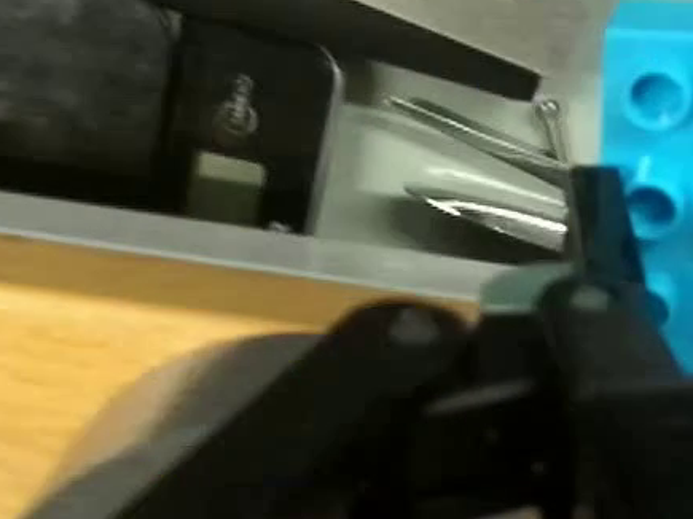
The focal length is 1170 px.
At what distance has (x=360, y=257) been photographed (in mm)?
350

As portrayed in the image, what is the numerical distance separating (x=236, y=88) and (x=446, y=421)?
0.271 metres

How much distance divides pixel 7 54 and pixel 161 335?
0.421 ft

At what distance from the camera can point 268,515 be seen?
94 mm

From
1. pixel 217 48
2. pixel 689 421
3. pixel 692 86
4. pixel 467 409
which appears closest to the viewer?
pixel 689 421

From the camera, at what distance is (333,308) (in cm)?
29.9

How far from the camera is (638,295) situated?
12.7 centimetres

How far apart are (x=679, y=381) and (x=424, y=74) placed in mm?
276

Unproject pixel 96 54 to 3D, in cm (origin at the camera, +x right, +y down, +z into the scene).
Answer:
(-7.4, -6.2, 36.5)

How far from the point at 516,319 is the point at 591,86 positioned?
277 millimetres

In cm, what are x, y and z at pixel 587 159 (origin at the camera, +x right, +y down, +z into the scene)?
(8.3, -3.4, 39.6)

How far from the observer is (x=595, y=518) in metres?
0.095

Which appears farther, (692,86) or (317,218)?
(317,218)

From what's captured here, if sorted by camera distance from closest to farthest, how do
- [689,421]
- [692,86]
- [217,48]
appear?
[689,421] < [692,86] < [217,48]

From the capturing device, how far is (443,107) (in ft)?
1.300

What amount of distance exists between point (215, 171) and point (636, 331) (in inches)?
10.81

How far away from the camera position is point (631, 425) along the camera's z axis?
0.094 m

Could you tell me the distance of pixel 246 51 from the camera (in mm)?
370

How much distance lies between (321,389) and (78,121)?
0.909 ft

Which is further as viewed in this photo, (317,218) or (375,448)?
(317,218)

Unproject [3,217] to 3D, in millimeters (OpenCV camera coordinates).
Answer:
(-92, -12, 337)

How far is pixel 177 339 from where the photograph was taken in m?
0.286

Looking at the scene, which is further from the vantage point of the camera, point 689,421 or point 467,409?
point 467,409
